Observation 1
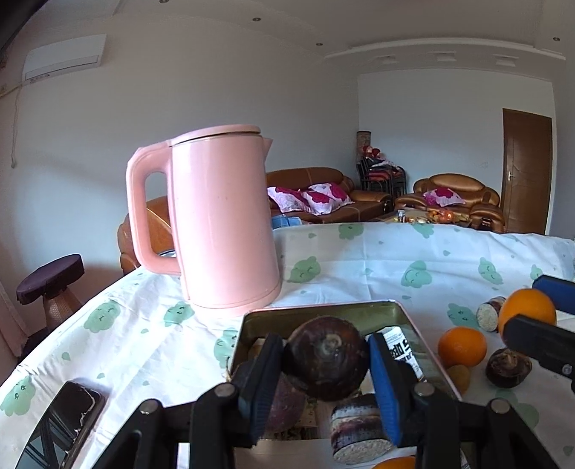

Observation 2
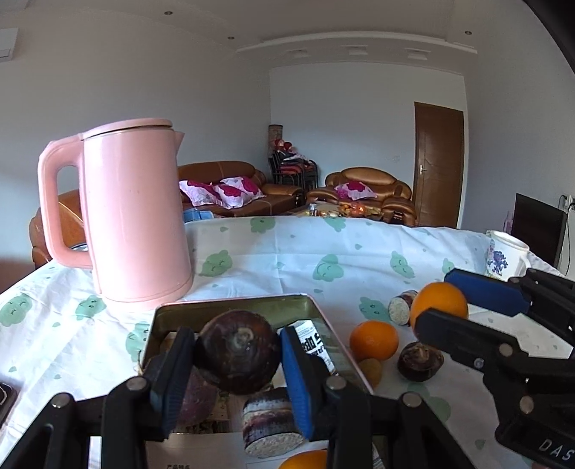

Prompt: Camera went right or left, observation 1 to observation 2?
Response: right

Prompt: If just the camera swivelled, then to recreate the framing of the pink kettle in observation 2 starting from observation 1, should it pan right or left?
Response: right

